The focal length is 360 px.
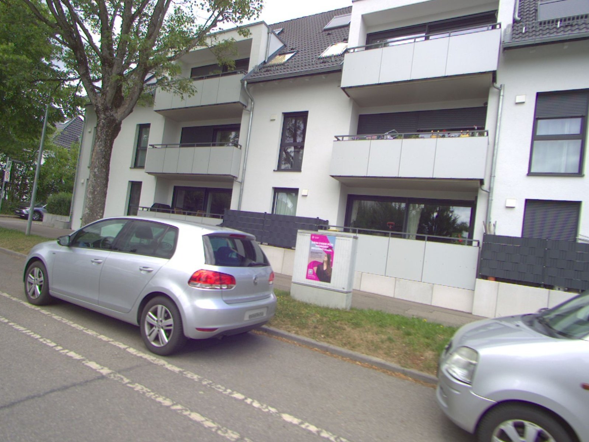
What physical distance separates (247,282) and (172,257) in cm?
91

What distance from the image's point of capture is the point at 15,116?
1509 cm

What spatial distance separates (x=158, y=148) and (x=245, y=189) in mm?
5710

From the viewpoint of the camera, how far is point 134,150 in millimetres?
18113

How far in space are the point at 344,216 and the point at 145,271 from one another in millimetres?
9818

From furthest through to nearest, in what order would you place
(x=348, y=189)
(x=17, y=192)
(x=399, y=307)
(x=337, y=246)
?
(x=17, y=192) → (x=348, y=189) → (x=399, y=307) → (x=337, y=246)

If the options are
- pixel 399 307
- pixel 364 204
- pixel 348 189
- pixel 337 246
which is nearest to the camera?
pixel 337 246

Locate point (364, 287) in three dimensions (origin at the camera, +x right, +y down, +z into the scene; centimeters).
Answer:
(206, 192, 1090)

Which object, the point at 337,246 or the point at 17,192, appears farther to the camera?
the point at 17,192

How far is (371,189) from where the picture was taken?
12.9 m

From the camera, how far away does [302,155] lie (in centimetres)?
1375

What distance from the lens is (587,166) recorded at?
9.66 m

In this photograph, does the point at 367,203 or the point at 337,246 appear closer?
the point at 337,246

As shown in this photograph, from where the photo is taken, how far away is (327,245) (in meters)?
6.82

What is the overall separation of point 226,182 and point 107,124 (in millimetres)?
6534

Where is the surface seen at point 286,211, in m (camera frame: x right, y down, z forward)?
(-0.34, -0.35, 13.92)

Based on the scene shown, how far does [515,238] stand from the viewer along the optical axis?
9.16 m

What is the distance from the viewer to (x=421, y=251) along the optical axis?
33.9ft

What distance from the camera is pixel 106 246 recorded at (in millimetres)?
4621

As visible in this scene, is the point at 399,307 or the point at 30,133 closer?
the point at 399,307

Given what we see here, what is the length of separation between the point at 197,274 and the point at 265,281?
1.02 meters

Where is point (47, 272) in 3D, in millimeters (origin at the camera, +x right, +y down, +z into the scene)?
(-3461, 685, 4870)

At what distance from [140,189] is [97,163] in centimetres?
858
